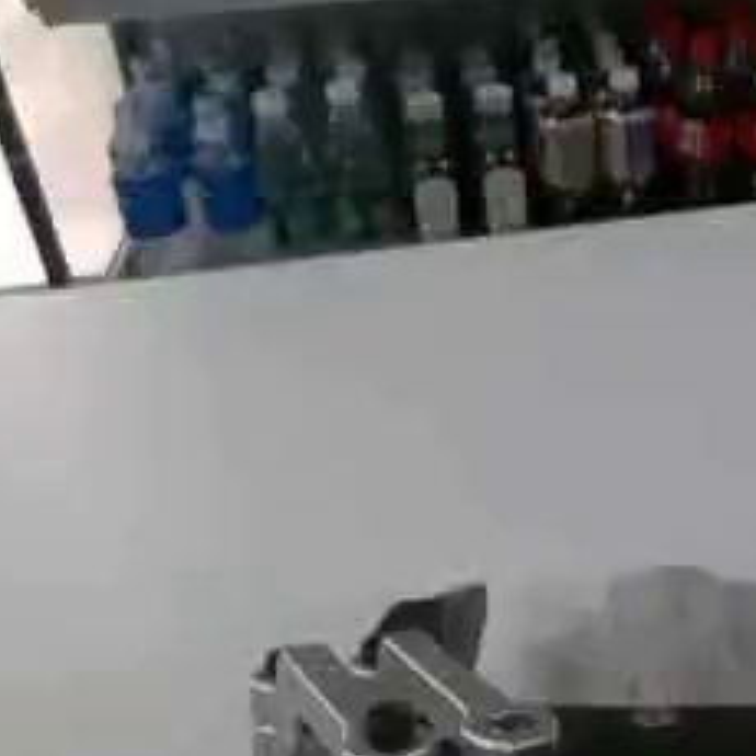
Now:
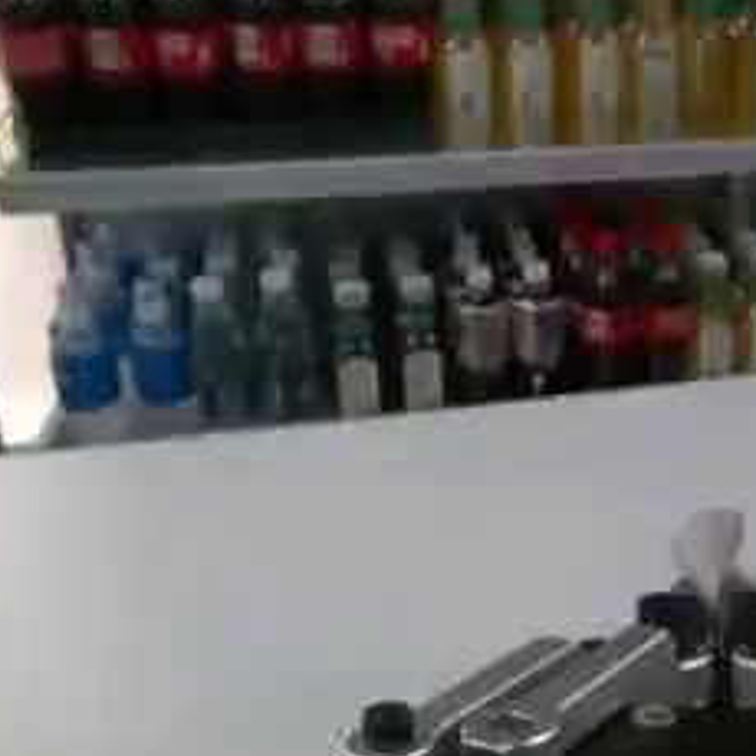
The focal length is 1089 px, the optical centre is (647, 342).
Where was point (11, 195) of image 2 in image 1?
[51, 3]
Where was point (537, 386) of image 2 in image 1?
[626, 205]
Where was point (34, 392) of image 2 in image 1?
[98, 220]
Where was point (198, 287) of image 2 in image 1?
[261, 103]
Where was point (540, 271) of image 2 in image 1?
[628, 78]
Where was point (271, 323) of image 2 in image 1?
[339, 142]
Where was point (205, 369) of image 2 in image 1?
[273, 193]
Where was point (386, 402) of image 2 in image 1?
[466, 225]
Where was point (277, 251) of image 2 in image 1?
[343, 60]
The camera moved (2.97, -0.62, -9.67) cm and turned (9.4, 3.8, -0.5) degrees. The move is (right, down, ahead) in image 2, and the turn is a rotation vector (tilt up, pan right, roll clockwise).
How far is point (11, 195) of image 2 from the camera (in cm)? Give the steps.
Same point in image 1: (51, 3)
Lens distortion: small
Without the rotation = (51, 3) rotated by (-9.4, -3.8, 0.5) degrees = (-19, 176)
Disparity in x = -19 - 11 = -30 px
Pixels from centre = -19 - 647 = -666 px
Depth = (focal length · move right - pixels from centre · move ahead) / disparity = (1089 · 2.97 - (-666) · (-9.67)) / (-30) = (3234.33 - 6440.22) / (-30) = -3205.89 / (-30) = 106.9 cm
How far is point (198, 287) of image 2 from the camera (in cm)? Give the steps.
Same point in image 1: (261, 103)
Lens distortion: small
Without the rotation = (261, 103) rotated by (-9.4, -3.8, 0.5) degrees = (189, 278)
Disparity in x = 189 - 198 = -9 px, too small to triangulate
Estimated depth ≈ 117.6 cm
